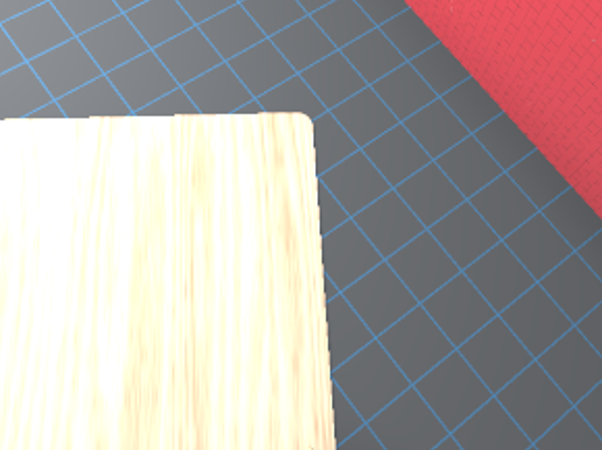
measured depth of the point at x=515, y=137	18.7 in
the point at x=252, y=38 distance from viewpoint	20.1 in
estimated depth of the point at x=192, y=415	15.9 in
depth of the point at x=231, y=83	19.5 in
